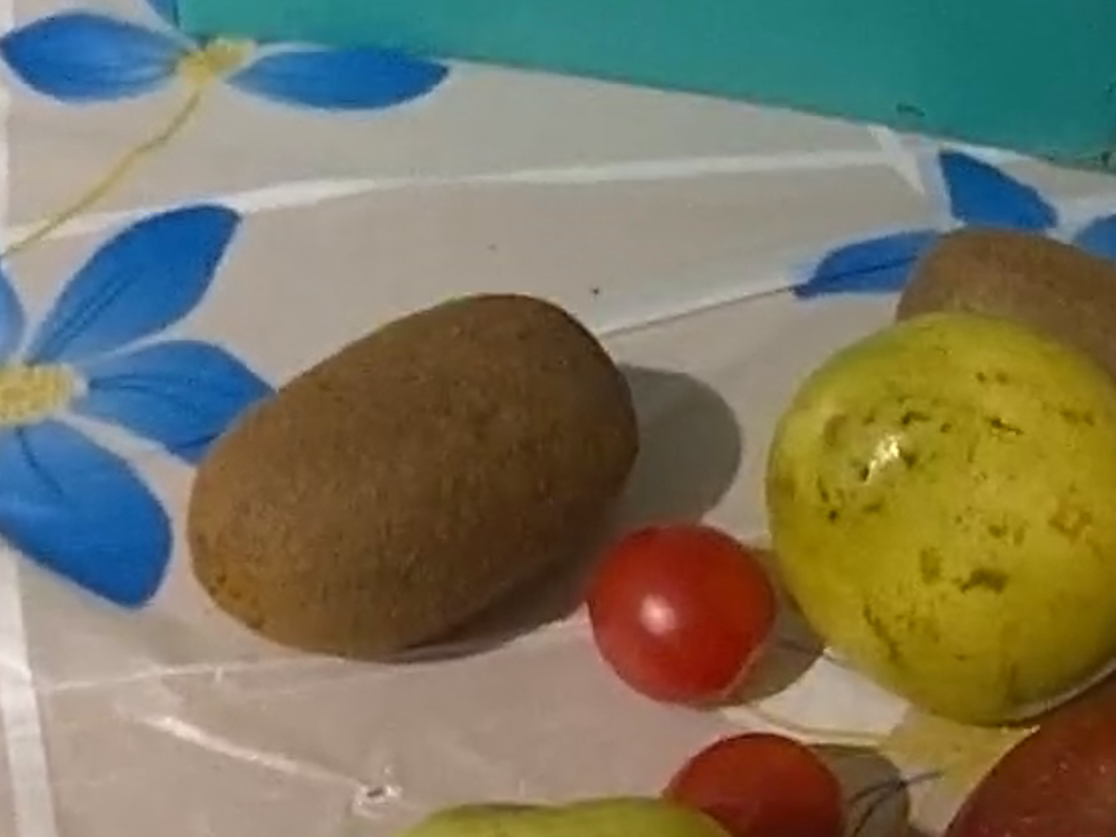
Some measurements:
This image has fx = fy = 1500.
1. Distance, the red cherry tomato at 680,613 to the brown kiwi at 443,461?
Approx. 4.0 cm
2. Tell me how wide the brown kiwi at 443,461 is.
Approx. 4.3 cm
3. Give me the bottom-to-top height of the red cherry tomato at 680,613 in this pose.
Approx. 2.1 cm
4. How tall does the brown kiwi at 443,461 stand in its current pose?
Approx. 3.7 cm
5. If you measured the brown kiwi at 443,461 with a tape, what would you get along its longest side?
Approx. 6.9 cm
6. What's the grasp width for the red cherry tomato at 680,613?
Approx. 2.6 cm
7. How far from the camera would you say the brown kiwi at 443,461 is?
Approx. 20.7 cm
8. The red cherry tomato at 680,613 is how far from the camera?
Approx. 21.3 cm
